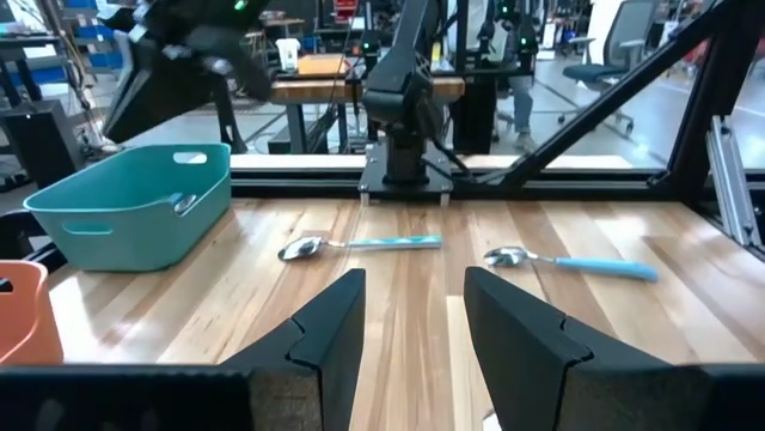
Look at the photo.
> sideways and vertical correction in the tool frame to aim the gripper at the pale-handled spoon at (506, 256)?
Right by 11.2 centimetres, down by 11.5 centimetres
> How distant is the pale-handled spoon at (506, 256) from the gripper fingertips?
30.6 centimetres
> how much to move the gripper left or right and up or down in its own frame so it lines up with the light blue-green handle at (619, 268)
Right by 21.2 centimetres, down by 11.4 centimetres
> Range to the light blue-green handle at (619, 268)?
36.5 centimetres
